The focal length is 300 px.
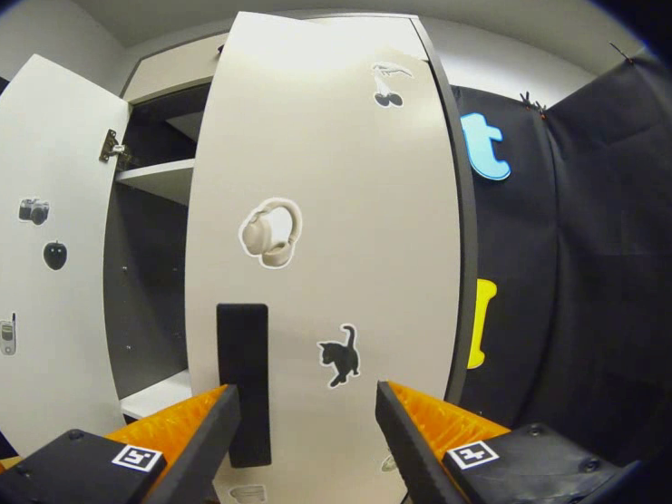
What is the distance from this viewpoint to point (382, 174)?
0.902 ft

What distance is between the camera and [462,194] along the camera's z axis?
0.28 metres

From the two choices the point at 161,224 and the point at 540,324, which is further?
the point at 540,324

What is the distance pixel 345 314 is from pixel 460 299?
118 mm

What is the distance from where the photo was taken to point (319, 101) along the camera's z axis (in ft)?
0.90

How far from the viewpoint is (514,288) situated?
79.8 cm

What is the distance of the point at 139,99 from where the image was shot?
1.074ft

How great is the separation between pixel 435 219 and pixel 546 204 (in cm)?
87.3

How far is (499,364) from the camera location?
0.78 meters

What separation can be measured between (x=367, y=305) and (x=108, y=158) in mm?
435

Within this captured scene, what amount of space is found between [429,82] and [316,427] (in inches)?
18.43

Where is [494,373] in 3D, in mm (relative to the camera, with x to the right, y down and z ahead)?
(543, 449, 779)

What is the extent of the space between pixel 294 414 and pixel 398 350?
12.9 centimetres

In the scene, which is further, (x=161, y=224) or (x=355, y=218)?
(x=161, y=224)

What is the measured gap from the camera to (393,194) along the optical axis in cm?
27.4

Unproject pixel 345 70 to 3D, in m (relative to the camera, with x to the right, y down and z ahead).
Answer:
(0.020, -0.244, 0.281)

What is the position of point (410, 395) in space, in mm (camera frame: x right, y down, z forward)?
(38, 77, 120)

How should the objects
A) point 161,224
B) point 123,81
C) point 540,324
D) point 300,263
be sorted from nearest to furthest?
point 300,263 → point 123,81 → point 161,224 → point 540,324

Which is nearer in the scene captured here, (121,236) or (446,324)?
(446,324)

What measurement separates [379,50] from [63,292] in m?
0.56

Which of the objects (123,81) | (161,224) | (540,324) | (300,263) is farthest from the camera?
(540,324)

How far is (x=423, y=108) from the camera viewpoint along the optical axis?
0.936ft

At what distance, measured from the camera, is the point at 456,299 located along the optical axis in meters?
0.27
